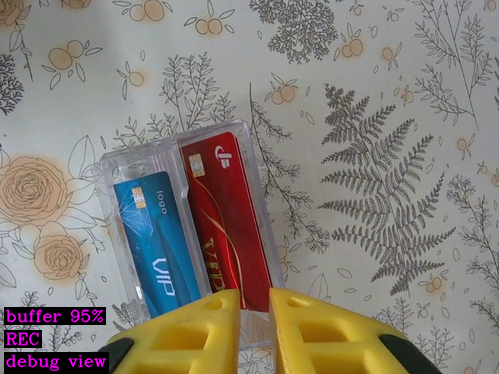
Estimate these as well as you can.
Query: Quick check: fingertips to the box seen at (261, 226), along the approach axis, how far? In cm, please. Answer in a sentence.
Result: For the fingertips to be even with the box seen at (261, 226), the arm must advance 4.7 cm.
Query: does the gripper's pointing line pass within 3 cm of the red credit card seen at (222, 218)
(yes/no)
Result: yes
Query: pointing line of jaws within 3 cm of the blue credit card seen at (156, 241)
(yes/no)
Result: no
